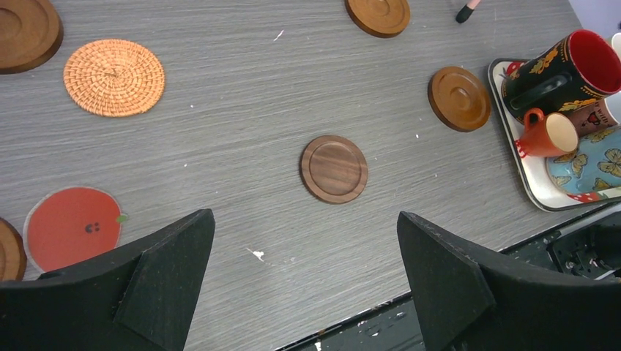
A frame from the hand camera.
Prompt: Tell me: right or left, which direction moves the gripper away from the orange fruit-print coaster seen at (72, 227)?
Response: right

Prompt: Which way along the image's horizontal axis does the dark coaster seen at (332, 164) need to go to meet the woven coaster seen at (113, 74)? Reply with left or right.
Response: left

Prompt: Compared to the woven coaster seen at (113, 74), which way vertically is the orange fruit-print coaster seen at (72, 227) in the image, down or up?
Response: down

Prompt: In the camera image, is the woven coaster seen at (113, 74) up or down from the dark coaster seen at (332, 164)?
Response: up

